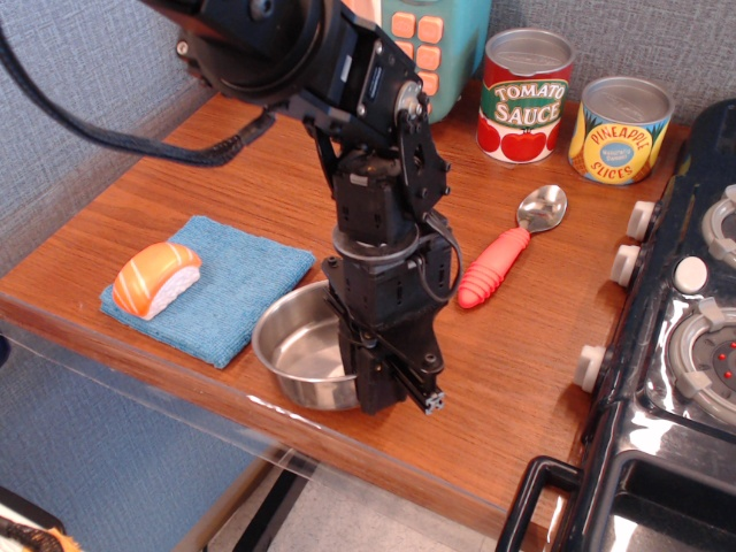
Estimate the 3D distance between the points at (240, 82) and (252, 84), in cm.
0.4
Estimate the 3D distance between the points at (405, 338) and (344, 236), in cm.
5.6
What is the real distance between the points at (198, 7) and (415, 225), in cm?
16.7
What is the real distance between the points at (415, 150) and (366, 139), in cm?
2.1
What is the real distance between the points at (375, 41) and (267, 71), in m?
0.058
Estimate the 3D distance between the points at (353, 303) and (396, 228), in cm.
5.4
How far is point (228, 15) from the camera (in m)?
0.177
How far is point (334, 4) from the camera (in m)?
0.201
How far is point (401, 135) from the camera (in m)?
0.270
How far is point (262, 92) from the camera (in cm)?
20.8
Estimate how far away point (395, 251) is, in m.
0.306
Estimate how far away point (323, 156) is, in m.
0.300
